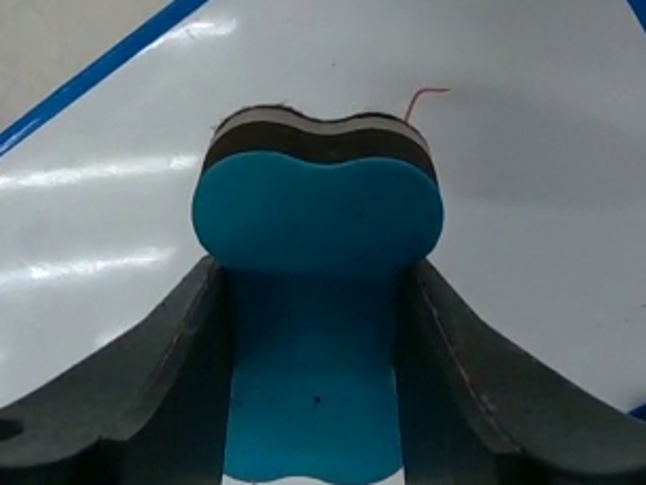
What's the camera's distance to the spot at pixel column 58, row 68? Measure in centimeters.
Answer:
45 cm
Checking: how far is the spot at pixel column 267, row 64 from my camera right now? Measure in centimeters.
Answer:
24 cm
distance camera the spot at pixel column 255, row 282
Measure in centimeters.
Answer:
14 cm
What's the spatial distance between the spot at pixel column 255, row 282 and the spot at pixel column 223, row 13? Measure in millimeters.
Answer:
121 mm
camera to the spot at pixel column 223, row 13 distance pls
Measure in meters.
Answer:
0.24 m
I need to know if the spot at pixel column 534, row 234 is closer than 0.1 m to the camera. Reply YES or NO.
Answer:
NO
